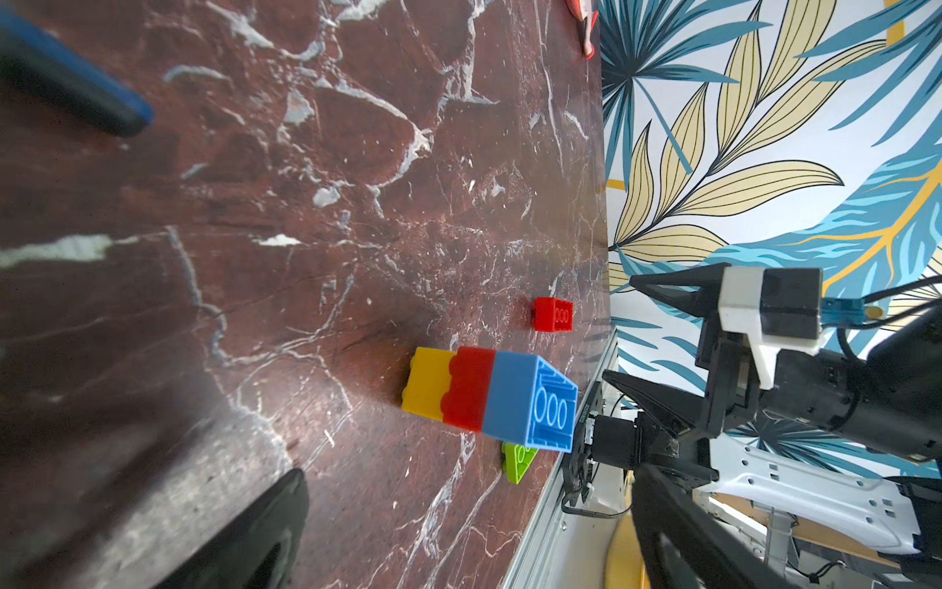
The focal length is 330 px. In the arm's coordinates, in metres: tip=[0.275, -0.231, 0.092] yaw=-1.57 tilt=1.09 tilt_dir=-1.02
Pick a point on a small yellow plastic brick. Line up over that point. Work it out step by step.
Small yellow plastic brick: at (430, 377)
Spot straight below the gripper: (310, 427)
Error right in the image ≈ 0.049 m
Error up in the image ≈ 0.012 m
Image right, in the arm's axes = (cos(yaw), sin(yaw)) = (cos(-1.57), sin(-1.57)) = (0.001, -1.000)
Image up, in the arm's axes = (-sin(yaw), cos(yaw)) = (1.000, 0.001)
Move = error right · image right + error up · image up = 0.049 · (0.001, -1.000) + 0.012 · (1.000, 0.001) = (0.012, -0.049) m
Goal = tip + move = (0.275, -0.231) + (0.012, -0.049) = (0.287, -0.280) m
Distance to move = √(0.012² + (-0.049)²) = 0.050 m
Lined up to begin with (within 0.02 m)? 0.050 ≥ 0.02, so no
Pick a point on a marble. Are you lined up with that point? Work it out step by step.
Marble: at (351, 199)
Spot straight below the gripper: (310, 427)
Error right in the image ≈ 0.018 m
Error up in the image ≈ 0.092 m
Image right, in the arm's axes = (cos(yaw), sin(yaw)) = (cos(-1.57), sin(-1.57)) = (0.001, -1.000)
Image up, in the arm's axes = (-sin(yaw), cos(yaw)) = (1.000, 0.001)
Move = error right · image right + error up · image up = 0.018 · (0.001, -1.000) + 0.092 · (1.000, 0.001) = (0.092, -0.018) m
Goal = tip + move = (0.275, -0.231) + (0.092, -0.018) = (0.367, -0.249) m
Distance to move = √(0.092² + (-0.018)²) = 0.094 m
Lined up (within 0.02 m)? 0.094 ≥ 0.02, so no
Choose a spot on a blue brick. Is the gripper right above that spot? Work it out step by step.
Blue brick: at (531, 395)
Spot straight below the gripper: (310, 427)
Error right in the image ≈ 0.040 m
Error up in the image ≈ 0.014 m
Image right, in the arm's axes = (cos(yaw), sin(yaw)) = (cos(-1.57), sin(-1.57)) = (0.001, -1.000)
Image up, in the arm's axes = (-sin(yaw), cos(yaw)) = (1.000, 0.001)
Move = error right · image right + error up · image up = 0.040 · (0.001, -1.000) + 0.014 · (1.000, 0.001) = (0.014, -0.040) m
Goal = tip + move = (0.275, -0.231) + (0.014, -0.040) = (0.289, -0.271) m
Distance to move = √(0.014² + (-0.040)²) = 0.042 m
Lined up (within 0.02 m)? 0.042 ≥ 0.02, so no
